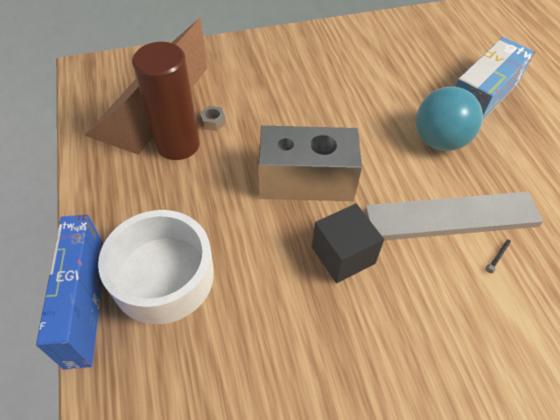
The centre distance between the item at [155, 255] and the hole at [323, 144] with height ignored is 12 centimetres.
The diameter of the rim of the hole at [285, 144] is 1 centimetre.
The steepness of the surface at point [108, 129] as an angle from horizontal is 90°.
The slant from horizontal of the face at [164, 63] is 0°.
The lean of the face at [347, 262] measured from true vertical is 0°.
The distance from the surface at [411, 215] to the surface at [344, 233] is 6 centimetres.
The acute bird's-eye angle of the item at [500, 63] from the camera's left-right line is 48°.
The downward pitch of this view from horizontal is 55°.
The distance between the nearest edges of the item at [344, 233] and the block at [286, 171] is 2 centimetres.
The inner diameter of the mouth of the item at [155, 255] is 5 centimetres.
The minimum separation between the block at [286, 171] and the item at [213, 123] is 4 centimetres.
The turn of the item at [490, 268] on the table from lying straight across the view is 50°.
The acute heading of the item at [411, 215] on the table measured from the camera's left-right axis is 6°.
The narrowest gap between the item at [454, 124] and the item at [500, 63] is 1 centimetre.
